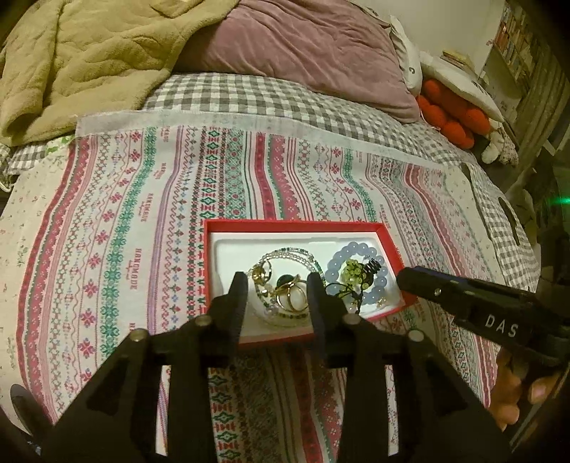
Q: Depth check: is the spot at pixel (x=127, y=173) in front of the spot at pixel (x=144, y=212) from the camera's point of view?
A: No
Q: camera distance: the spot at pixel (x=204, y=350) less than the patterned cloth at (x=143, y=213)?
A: Yes
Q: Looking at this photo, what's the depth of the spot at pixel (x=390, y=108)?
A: Roughly 572 millimeters
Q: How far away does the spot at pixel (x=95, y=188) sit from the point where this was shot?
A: Roughly 215 millimeters
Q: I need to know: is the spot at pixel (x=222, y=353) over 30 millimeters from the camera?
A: Yes
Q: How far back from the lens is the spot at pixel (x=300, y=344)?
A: Roughly 169 millimeters
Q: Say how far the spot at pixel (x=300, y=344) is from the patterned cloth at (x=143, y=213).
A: Roughly 198 millimeters
